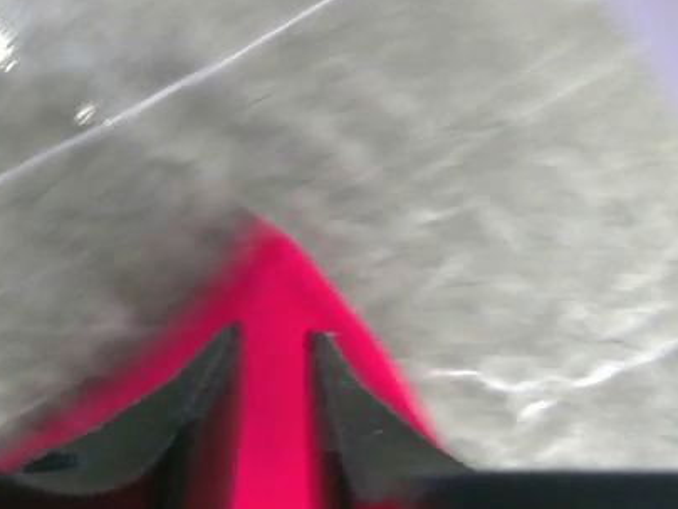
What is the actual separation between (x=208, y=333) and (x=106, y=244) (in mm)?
51

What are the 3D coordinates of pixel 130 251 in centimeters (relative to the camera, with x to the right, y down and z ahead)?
(-7.4, -0.1, 22.9)

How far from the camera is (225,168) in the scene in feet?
0.777

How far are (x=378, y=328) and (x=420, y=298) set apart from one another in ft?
0.075

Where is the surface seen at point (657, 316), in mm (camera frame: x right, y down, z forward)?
(166, 33, 351)

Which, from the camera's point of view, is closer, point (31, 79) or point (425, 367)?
point (31, 79)

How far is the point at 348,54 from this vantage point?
0.809 ft

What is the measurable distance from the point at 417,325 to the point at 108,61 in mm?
163

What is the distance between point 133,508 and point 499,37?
24.5cm

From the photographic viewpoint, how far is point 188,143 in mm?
229

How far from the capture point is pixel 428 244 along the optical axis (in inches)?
11.08

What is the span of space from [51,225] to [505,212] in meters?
0.188

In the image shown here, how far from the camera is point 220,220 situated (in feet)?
0.789

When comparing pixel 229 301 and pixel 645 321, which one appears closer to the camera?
pixel 229 301

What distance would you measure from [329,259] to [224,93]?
0.077 meters

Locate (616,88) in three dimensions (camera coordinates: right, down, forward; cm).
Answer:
(12.5, -7.5, 30.4)

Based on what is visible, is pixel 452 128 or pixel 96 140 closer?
pixel 96 140

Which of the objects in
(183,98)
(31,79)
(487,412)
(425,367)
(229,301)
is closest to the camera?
(31,79)

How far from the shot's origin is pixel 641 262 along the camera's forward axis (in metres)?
0.337

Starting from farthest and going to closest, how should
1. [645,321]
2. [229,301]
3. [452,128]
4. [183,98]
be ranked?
[645,321]
[452,128]
[229,301]
[183,98]

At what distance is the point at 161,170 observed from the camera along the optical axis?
0.227 m

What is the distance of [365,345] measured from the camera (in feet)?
0.912

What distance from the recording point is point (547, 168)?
0.298 metres
